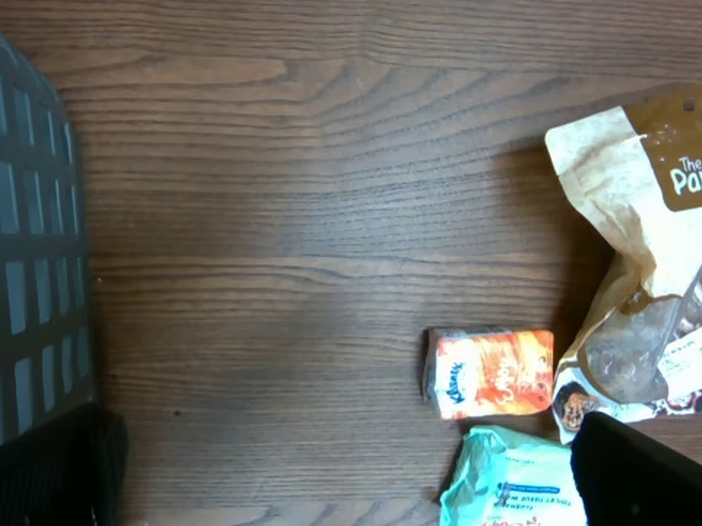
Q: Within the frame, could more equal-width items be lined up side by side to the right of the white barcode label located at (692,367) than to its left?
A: no
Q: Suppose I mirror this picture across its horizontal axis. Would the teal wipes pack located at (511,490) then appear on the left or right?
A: right
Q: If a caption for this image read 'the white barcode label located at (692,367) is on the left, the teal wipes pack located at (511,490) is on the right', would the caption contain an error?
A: yes
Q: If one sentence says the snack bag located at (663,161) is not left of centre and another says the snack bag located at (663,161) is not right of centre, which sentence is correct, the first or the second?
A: the first
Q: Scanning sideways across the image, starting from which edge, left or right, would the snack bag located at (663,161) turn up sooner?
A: right
